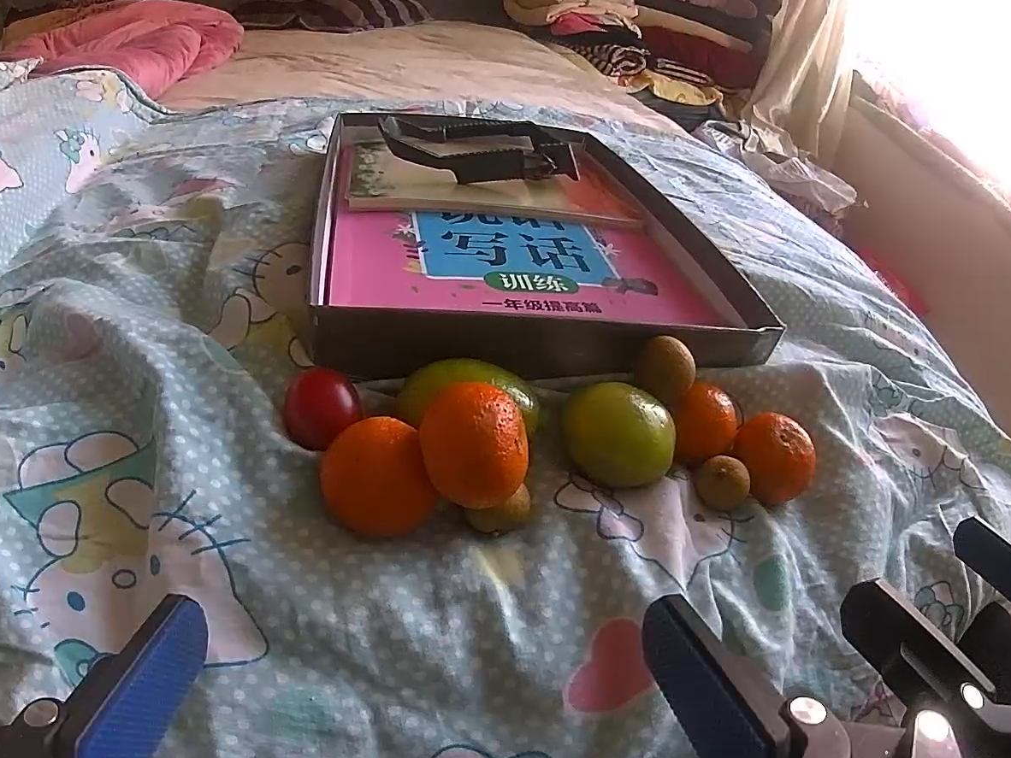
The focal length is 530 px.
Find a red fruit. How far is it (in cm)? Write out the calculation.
Location: (322, 408)
Endpoints: (286, 433), (348, 381)
Size in pixels = sqrt((348 - 286)**2 + (433 - 381)**2) = 81 px
Real size ~ 3.0 cm
Depth = focal length * real size / size in pixels = 530 * 3.0 / 81 = 19.6 cm
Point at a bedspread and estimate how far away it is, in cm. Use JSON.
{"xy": [8, 363], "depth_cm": 21.7}
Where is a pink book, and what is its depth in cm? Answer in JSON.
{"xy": [504, 269], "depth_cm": 27.3}
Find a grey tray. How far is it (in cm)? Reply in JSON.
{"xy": [546, 355], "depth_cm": 21.0}
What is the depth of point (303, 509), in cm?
17.7
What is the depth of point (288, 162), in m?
0.354
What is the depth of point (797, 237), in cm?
39.1
